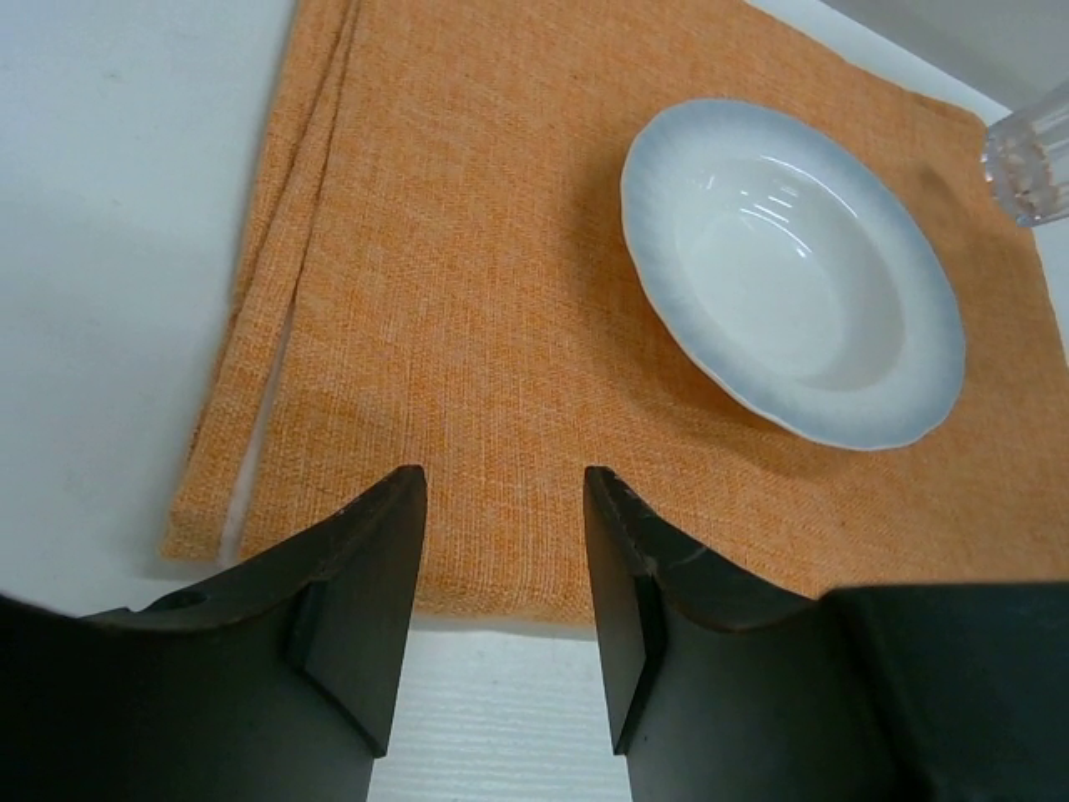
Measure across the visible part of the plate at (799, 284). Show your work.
True span ≈ 17.7 cm
Edge pixels: (644, 129), (938, 423)
Span in pixels = √((938 - 644)² + (423 - 129)²) = 416 px
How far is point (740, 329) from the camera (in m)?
0.29
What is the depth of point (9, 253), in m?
0.20
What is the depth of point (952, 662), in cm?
3.3
